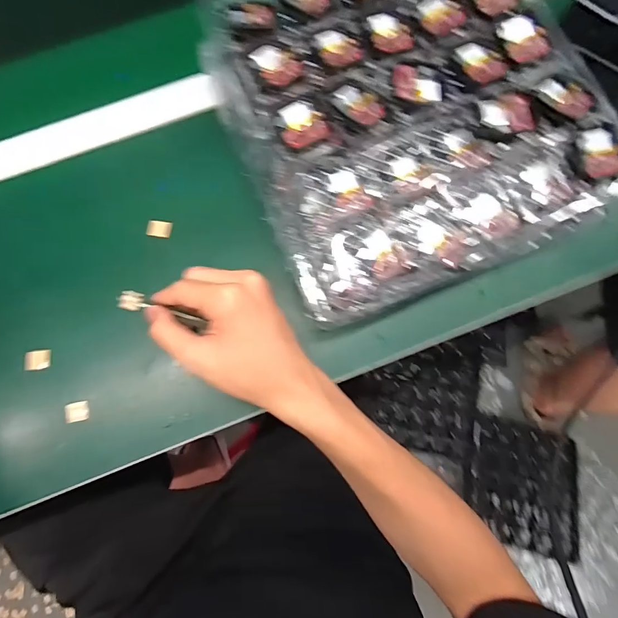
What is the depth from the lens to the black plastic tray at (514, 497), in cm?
91.5
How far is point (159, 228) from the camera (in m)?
0.364
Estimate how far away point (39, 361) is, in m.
0.339
